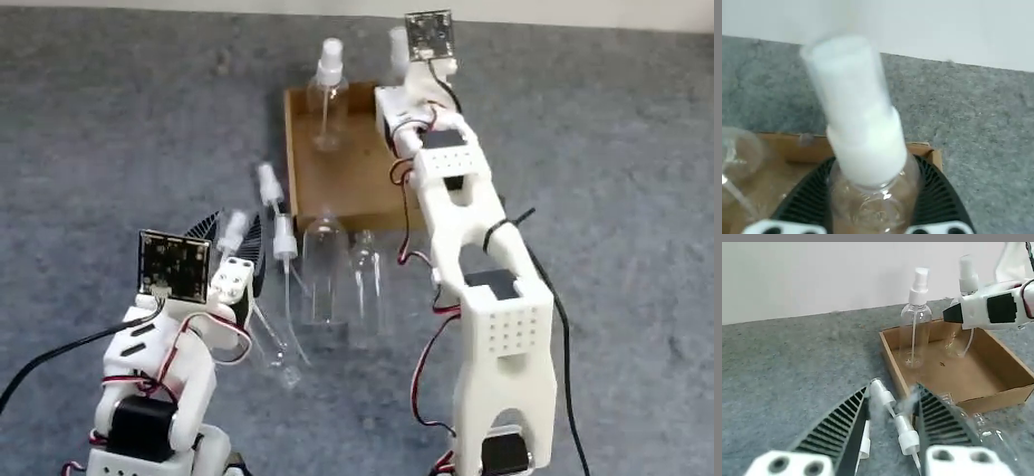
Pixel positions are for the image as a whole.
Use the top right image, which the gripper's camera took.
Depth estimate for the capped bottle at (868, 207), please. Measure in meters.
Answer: 0.101 meters.
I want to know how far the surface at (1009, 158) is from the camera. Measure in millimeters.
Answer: 188 millimeters.
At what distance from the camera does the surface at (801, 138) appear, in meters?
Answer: 0.159 meters.
